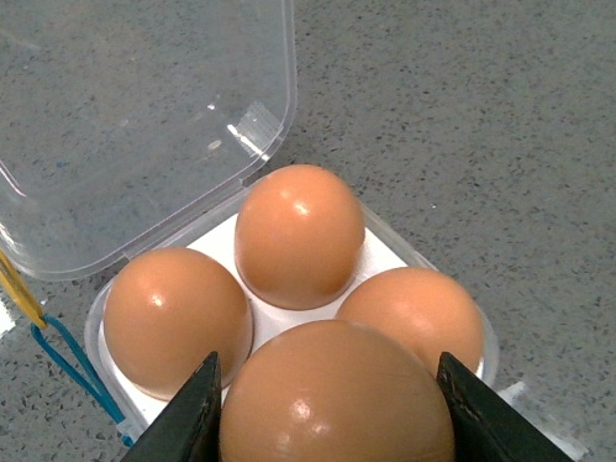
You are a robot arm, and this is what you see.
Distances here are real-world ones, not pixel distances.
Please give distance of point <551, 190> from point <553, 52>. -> 101 mm
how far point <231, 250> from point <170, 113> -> 117 mm
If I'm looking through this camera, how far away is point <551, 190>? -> 226 mm
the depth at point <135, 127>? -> 239 mm
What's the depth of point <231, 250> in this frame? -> 158 mm
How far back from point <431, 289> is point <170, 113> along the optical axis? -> 116 mm
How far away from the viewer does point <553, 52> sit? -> 282 mm
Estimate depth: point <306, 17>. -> 292 mm
